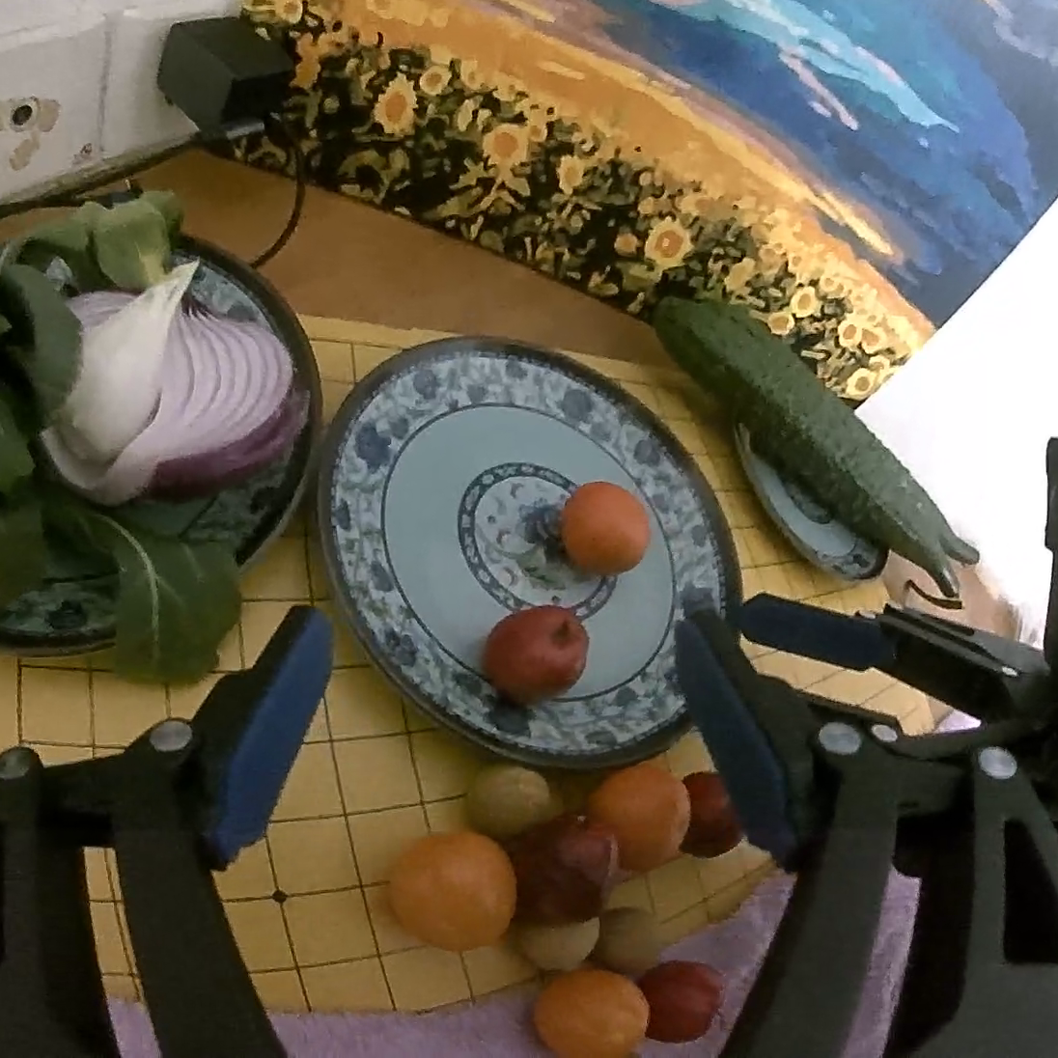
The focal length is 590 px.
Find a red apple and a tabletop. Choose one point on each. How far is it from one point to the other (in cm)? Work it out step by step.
Red apple: at (536, 654), depth ≈ 16.4 cm
Tabletop: at (430, 267), depth ≈ 30.2 cm
Difference in the image plane ≈ 16.6 cm
Depth difference = 30.2 − 16.4 = 13.8 cm
Total distance = √(difference in the image plane² + depth difference²) = √(16.6² + 13.8²) = 21.6 cm
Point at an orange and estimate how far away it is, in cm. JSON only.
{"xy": [605, 526], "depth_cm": 20.4}
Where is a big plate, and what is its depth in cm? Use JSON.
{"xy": [372, 518], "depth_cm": 19.1}
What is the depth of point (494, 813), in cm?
14.4
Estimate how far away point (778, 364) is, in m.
0.297
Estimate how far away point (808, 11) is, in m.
0.201
